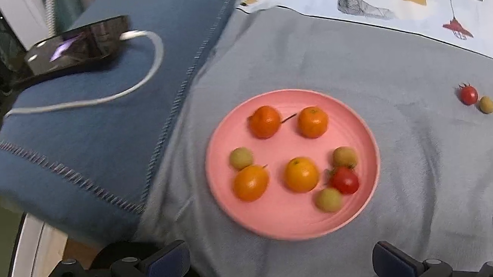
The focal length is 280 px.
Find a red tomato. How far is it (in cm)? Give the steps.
Location: (345, 180)
Edge pixels: (338, 191), (352, 169)
Size in pixels = √((352 − 338)² + (191 − 169)²) = 26 px
Actual size ≈ 2.9 cm
Depth = focal length × actual size / size in pixels = 280 × 2.9 / 26 = 31.2 cm
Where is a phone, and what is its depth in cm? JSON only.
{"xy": [74, 44], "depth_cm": 22.2}
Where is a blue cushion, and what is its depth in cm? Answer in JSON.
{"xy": [113, 104], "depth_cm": 23.2}
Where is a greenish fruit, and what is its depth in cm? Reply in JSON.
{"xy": [487, 104], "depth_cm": 36.5}
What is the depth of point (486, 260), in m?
0.27
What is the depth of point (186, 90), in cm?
37.1
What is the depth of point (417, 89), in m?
0.40
